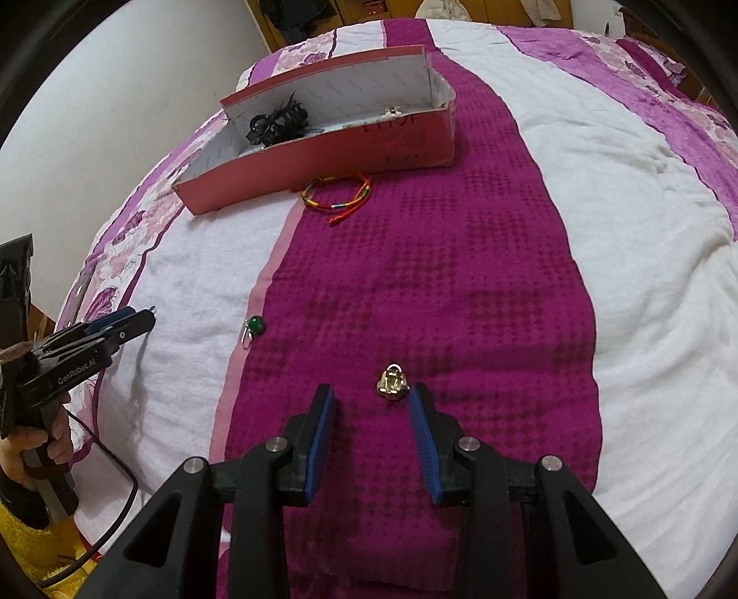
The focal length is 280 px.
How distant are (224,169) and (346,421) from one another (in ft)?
0.739

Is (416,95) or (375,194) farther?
(416,95)

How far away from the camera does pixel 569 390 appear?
0.312 feet

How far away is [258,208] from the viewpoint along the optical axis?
8.54 inches

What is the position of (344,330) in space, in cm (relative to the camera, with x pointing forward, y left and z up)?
(13.7, 1.2, -0.5)

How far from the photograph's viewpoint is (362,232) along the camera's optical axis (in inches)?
6.55

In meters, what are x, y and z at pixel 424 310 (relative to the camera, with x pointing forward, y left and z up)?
(0.131, -0.026, 0.004)

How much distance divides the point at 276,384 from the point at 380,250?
0.091 m

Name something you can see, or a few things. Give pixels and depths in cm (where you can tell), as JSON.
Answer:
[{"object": "gold pendant", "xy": [392, 380], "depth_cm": 11.8}, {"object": "multicolour cord bracelet", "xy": [339, 198]}, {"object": "red box", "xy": [323, 161], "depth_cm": 19.4}]

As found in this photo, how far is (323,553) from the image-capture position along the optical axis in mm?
90

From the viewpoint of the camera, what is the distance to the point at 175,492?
51 millimetres

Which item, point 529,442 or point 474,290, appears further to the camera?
point 474,290

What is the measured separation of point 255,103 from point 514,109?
1.034 ft

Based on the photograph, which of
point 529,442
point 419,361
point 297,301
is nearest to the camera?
point 529,442

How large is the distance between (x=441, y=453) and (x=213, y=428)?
0.399 ft

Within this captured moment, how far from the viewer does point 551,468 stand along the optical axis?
60mm

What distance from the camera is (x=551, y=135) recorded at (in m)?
0.181

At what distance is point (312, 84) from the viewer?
0.247 m
